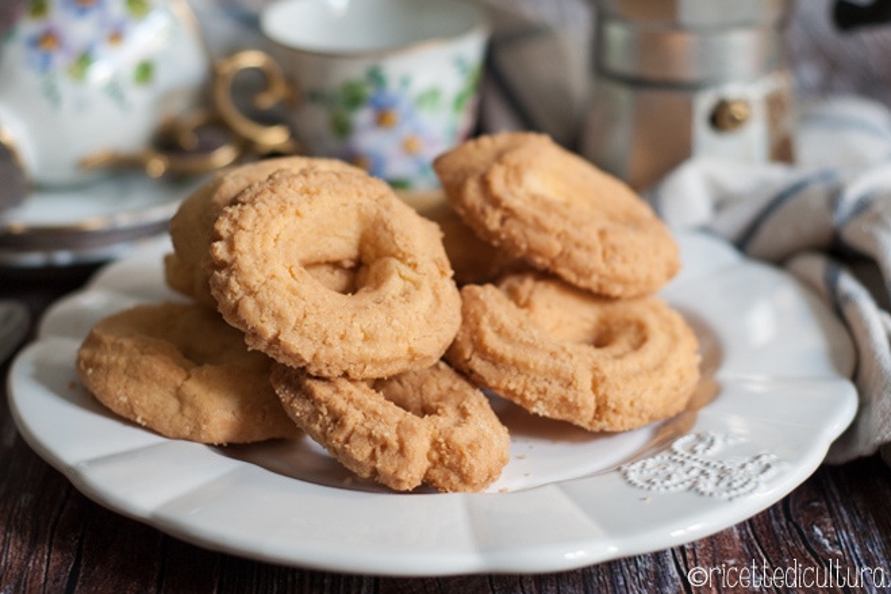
Question: How much distance lies between the ring-shaped cookie at x=576, y=352 and the floral teacup at x=367, y=75, point to point? I need it in centimeters.
Answer: 16 cm

Question: How much distance lies between the white ceramic plate at x=542, y=478 and the stack of cookies at x=402, y=311, point to point? I need it in centimeters.
Answer: 6 cm

Question: How much distance lies between the surface at x=315, y=14 and the teacup handle at x=260, y=99, point to point? I need it in centimeters.
Answer: 6 cm

Question: How much distance lies between the surface at x=357, y=379 and the surface at x=153, y=106, point to point? I need it in centimeters.
Answer: 19 cm

Question: Depth estimate for the stack of cookies at x=402, y=311, please. I need it in centimeters.
Answer: 38 cm

